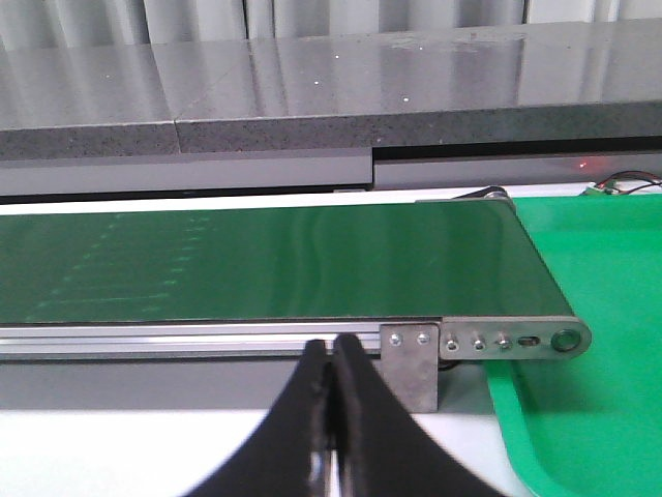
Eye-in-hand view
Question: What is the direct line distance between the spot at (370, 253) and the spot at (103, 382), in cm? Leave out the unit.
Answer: 20.7

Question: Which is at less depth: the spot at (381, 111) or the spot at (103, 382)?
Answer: spot at (103, 382)

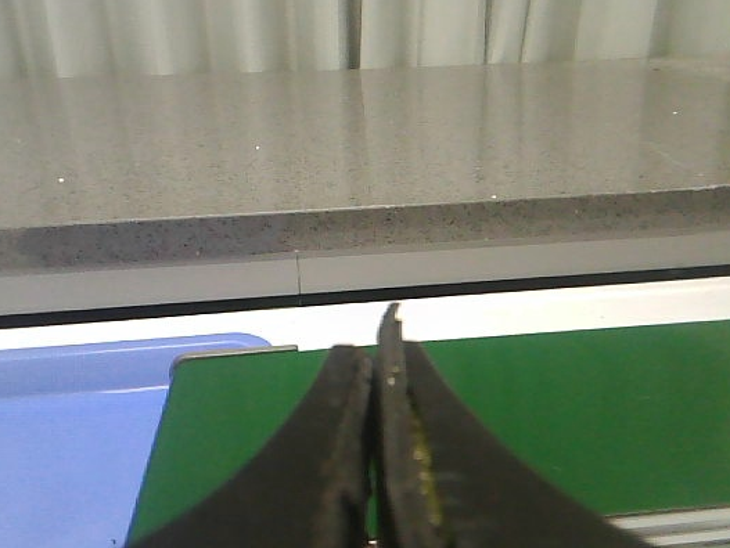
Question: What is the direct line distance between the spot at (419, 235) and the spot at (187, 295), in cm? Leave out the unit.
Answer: 21.4

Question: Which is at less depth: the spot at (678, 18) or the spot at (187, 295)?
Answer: spot at (187, 295)

